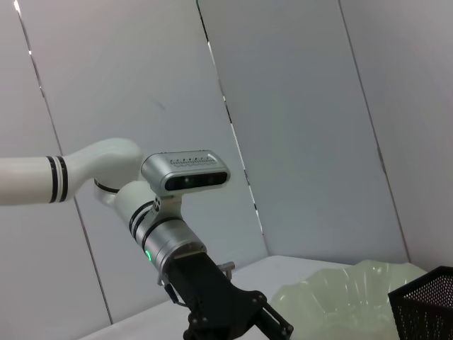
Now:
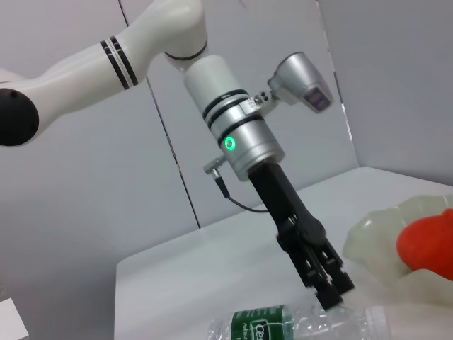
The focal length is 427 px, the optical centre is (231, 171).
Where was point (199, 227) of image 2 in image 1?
[112, 323]
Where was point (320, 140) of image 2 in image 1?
[233, 231]
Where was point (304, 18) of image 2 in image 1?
[216, 122]
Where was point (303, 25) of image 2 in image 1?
[215, 127]
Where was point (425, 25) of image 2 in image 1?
[316, 129]
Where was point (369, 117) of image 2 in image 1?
[276, 209]
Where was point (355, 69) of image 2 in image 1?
[262, 166]
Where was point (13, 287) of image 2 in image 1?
out of view
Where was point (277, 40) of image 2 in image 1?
[193, 139]
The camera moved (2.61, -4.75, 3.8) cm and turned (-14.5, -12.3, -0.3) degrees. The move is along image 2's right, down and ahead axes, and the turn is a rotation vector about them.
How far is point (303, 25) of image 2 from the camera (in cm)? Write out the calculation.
In image 1: (215, 127)
Lens distortion: small
Without the rotation = (215, 127) rotated by (14.5, 12.3, 0.3) degrees = (310, 10)
Shift in y = 10 − 25 = -15 px
Pixels from centre = 10 − 171 = -161 px
Depth = (focal length × move down − pixels from centre × move ahead) / shift = (427 × (-4.75) − (-161) × 3.8) / (-15) = (-2028.25 − (-611.8)) / (-15) = -1416.45 / (-15) = 94.4 cm
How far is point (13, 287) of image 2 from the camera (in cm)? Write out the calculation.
In image 1: out of view, so can't triangulate
Estimated depth ≈ 87.6 cm
